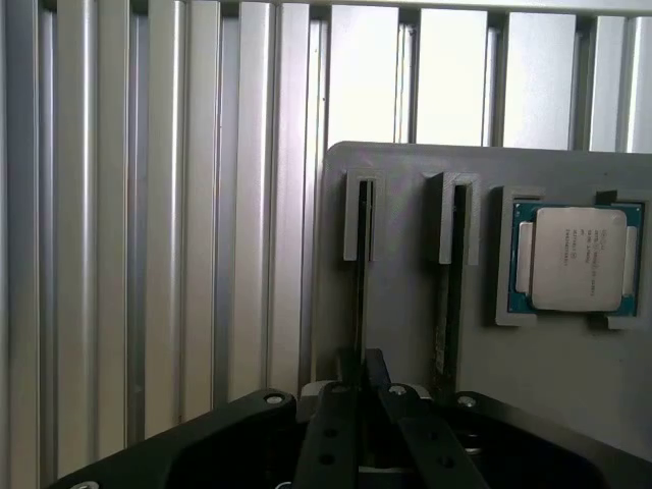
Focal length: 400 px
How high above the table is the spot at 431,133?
0.0cm
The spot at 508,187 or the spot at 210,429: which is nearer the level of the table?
the spot at 508,187
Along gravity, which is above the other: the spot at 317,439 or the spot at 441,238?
the spot at 317,439
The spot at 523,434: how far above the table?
9.3cm
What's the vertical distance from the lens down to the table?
18.1cm
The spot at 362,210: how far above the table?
2.6cm
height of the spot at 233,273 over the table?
0.0cm
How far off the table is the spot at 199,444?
9.7cm
